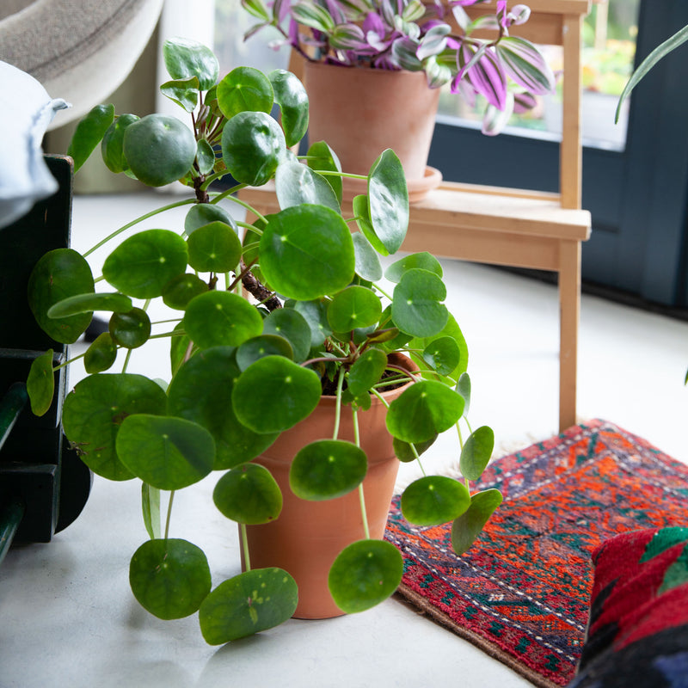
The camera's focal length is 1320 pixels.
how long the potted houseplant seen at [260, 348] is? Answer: ~500 millimetres
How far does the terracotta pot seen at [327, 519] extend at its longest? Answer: ~261 millimetres
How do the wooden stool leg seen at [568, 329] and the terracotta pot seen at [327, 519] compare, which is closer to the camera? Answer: The terracotta pot
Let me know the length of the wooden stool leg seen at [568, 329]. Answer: ~241 millimetres
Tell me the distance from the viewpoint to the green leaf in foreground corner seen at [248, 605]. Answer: ~1116 millimetres
